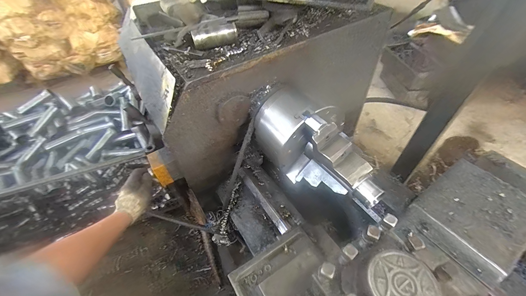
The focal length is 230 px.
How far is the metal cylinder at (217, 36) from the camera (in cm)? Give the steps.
Opposite edges: (192, 40), (237, 30)
True size ~ 11.3 cm
Size in the image = sqrt((237 - 192)**2 + (40 - 30)**2) = 46 px
Distance from the camera = focal length * true size / size in the image = 230 * 11.3 / 46 = 56.5 cm
